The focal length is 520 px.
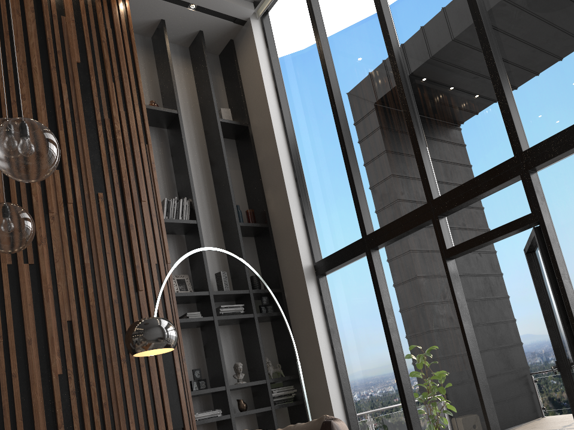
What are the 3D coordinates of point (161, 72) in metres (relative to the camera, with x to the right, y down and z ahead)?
(-1.52, -1.70, 6.69)

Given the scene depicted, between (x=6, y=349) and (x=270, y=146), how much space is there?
3.69 m

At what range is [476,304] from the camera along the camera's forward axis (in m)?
8.49

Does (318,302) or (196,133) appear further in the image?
(196,133)

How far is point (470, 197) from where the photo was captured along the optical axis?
4.42 metres

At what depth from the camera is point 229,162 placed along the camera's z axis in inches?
271

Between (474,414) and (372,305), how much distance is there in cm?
149

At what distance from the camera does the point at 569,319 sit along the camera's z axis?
367cm

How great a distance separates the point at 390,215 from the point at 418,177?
0.46 meters

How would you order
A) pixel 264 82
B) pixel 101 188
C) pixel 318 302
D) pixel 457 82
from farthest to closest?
pixel 264 82, pixel 318 302, pixel 101 188, pixel 457 82

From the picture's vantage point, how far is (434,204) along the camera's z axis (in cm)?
470

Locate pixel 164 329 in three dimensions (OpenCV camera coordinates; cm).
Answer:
(-74, 68, 307)

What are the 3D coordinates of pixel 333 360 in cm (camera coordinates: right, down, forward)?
(52, 159, 559)

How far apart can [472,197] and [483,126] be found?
59 centimetres

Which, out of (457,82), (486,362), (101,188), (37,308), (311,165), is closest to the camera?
(37,308)

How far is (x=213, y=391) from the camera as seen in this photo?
5094mm

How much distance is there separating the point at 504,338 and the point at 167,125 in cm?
631

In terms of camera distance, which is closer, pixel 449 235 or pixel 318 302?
pixel 449 235

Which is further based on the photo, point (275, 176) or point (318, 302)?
point (275, 176)

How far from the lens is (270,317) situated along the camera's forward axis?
5948mm

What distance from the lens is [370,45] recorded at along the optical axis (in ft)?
18.5

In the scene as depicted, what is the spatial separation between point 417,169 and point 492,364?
467 centimetres

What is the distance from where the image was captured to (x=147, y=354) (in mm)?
3230
